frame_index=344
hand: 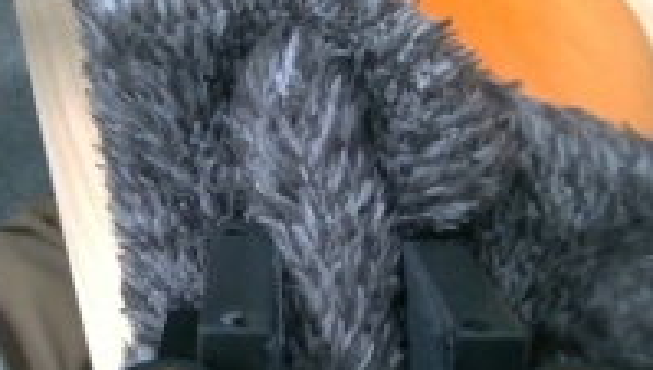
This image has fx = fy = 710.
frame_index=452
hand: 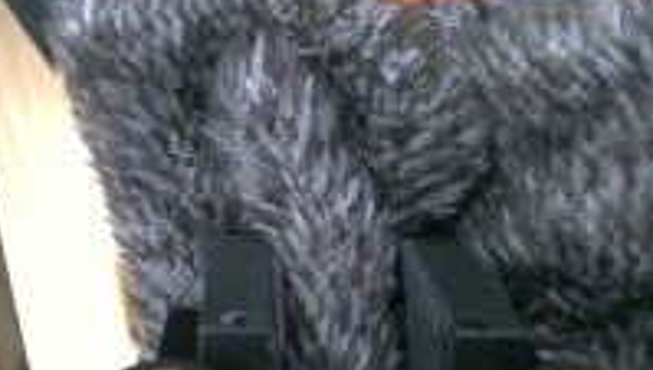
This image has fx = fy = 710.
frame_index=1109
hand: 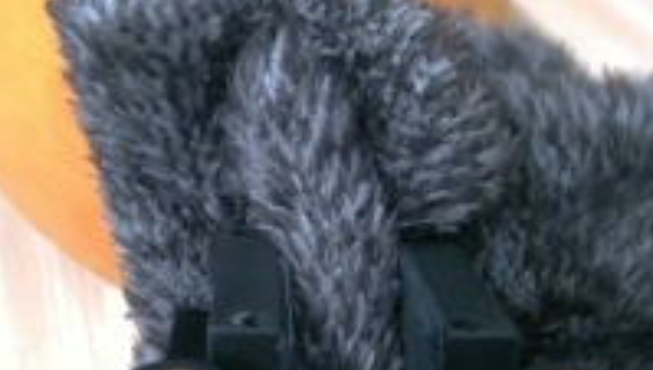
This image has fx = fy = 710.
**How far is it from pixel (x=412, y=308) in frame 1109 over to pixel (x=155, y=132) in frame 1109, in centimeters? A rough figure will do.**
4 centimetres.

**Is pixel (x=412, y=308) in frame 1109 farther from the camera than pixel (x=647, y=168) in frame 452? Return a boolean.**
False

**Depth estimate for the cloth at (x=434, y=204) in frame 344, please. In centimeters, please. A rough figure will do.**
9 centimetres.

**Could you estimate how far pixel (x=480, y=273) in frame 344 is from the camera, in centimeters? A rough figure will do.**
8 centimetres.

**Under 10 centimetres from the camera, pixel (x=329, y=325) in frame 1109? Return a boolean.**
True

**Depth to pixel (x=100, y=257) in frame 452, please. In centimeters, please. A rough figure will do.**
22 centimetres.

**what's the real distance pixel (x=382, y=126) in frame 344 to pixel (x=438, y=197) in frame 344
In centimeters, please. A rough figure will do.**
1 centimetre.

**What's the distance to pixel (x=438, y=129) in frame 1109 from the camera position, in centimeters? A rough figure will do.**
9 centimetres.

